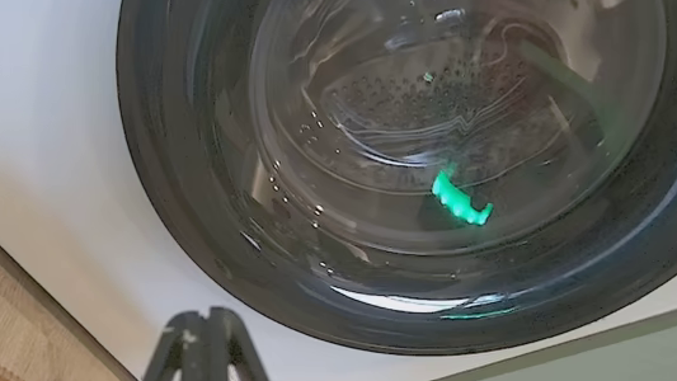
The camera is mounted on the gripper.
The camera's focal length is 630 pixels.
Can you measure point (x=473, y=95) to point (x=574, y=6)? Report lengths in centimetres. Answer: 9.1
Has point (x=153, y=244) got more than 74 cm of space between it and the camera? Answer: No
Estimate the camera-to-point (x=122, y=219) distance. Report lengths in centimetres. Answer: 57.2
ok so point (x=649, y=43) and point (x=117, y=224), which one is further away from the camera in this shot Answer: point (x=117, y=224)
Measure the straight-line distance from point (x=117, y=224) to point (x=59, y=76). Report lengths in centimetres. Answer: 15.2
